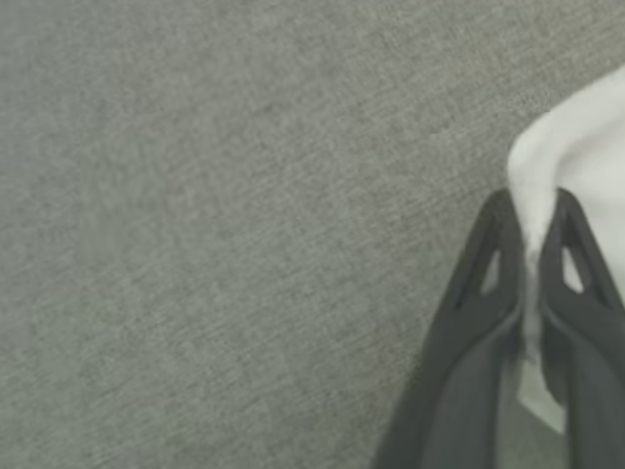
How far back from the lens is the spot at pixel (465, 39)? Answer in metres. 0.159 metres
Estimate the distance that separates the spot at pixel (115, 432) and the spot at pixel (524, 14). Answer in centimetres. 14.8 centimetres
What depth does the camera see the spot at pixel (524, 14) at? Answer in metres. 0.154 metres
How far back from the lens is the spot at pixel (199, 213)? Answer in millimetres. 184 millimetres
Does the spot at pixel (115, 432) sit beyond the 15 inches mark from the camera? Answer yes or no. No
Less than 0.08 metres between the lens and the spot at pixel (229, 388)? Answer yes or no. No
